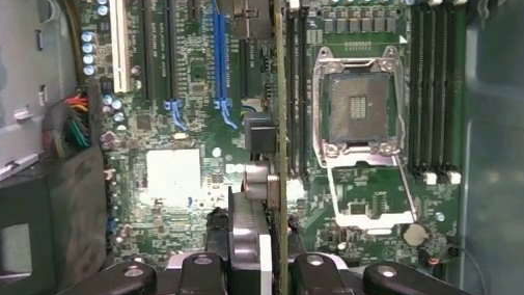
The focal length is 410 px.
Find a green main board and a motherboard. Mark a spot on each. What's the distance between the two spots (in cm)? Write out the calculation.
Green main board: pixel (153, 228), depth ≈ 35.8 cm
Motherboard: pixel (371, 3), depth ≈ 33.6 cm
Gap across the image ≈ 26.6 cm
Depth gap = 35.8 − 33.6 = 2.2 cm
Distance = √(gap across the image² + depth gap²) = √(26.6² + 2.2²) = 26.7 cm
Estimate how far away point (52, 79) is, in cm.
30.3
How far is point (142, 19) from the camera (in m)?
0.333
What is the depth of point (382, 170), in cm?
35.2
